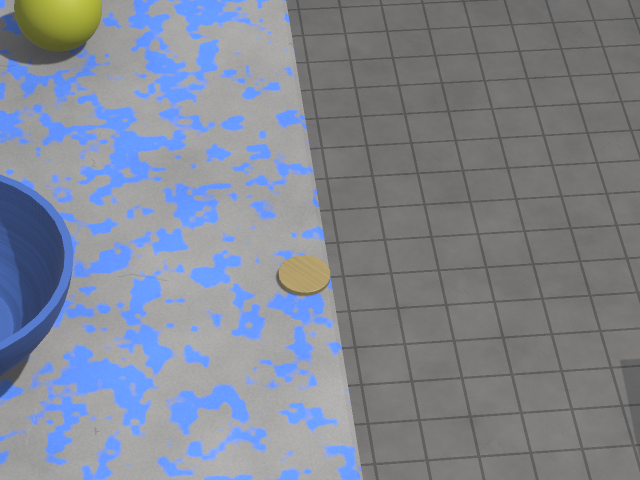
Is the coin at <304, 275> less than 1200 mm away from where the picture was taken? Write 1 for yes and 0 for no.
1
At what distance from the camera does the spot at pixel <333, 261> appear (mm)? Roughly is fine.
Maybe 1889 mm.
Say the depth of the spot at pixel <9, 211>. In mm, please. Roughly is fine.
699 mm.
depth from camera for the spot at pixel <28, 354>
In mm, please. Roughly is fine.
The camera is 660 mm from the spot at pixel <28, 354>.
